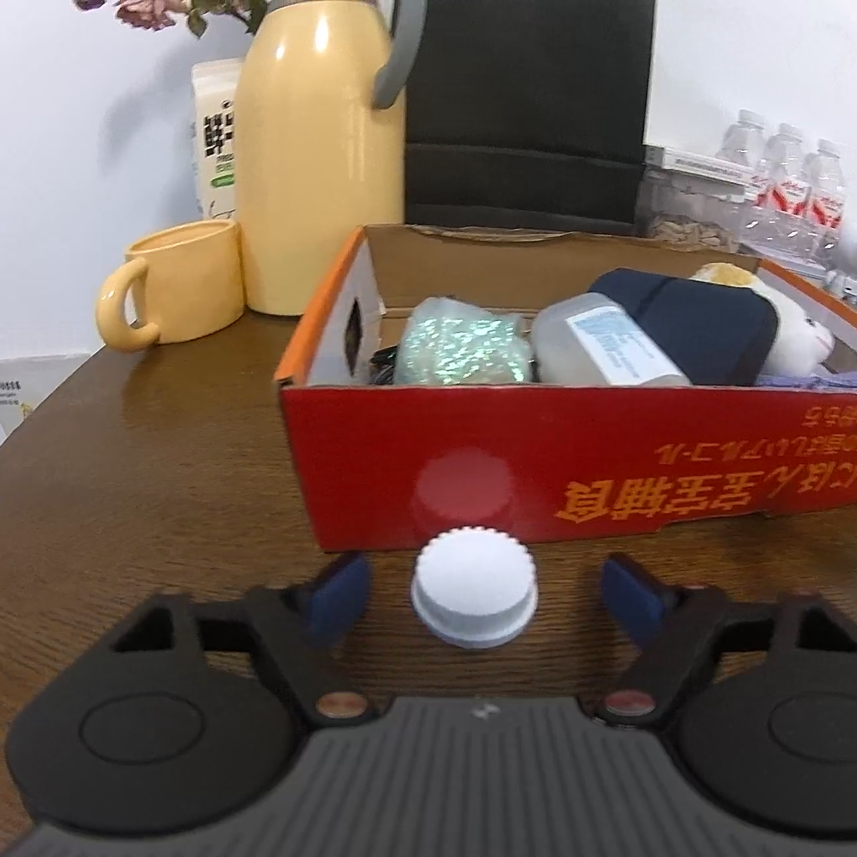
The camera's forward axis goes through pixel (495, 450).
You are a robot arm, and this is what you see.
Please provide the camera-relative position of the yellow mug as an (x, y, z) triple in cm, using the convention x right, y down, z forward.
=> (-22.8, -10.9, 29.6)
With the camera at the origin and axes x right, y down, z forward, what are the coordinates of the navy pouch in cm?
=> (9.7, -5.9, 21.7)
